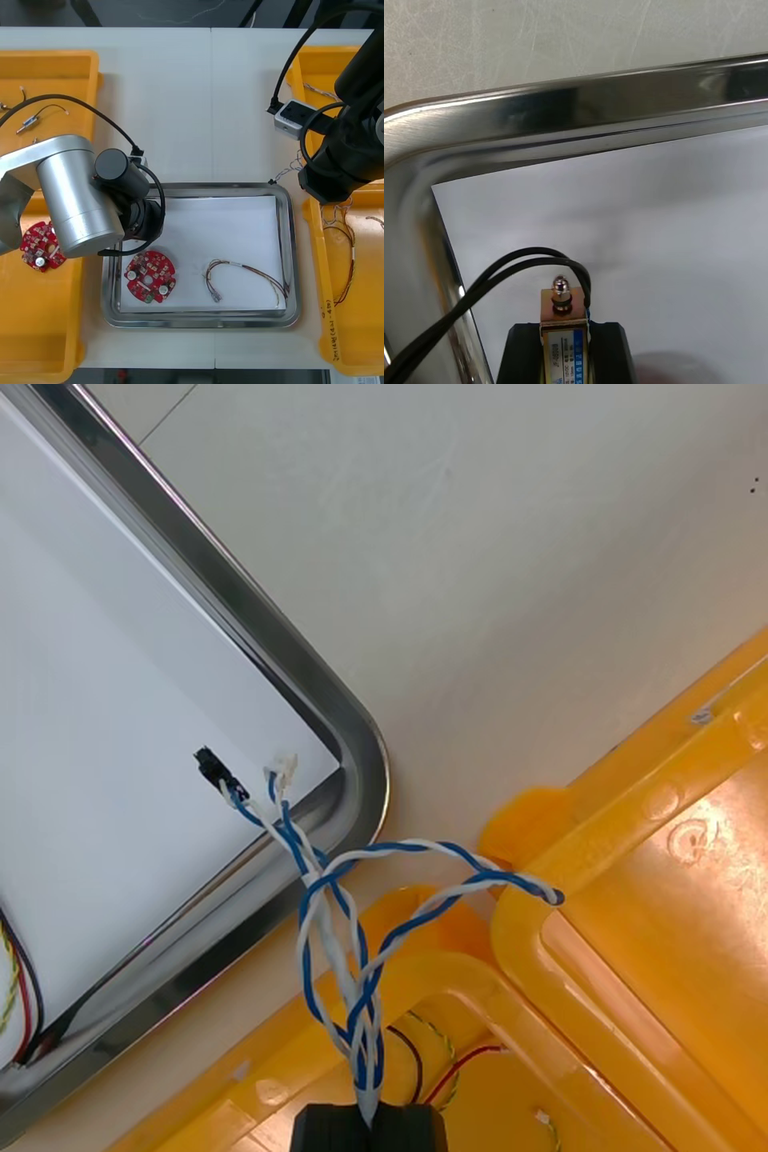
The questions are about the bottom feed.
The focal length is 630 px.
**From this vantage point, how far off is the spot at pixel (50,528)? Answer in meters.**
That's 0.210 m.

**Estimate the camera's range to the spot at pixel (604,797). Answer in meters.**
0.184 m or so.

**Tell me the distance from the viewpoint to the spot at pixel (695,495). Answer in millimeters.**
Looks like 219 mm.

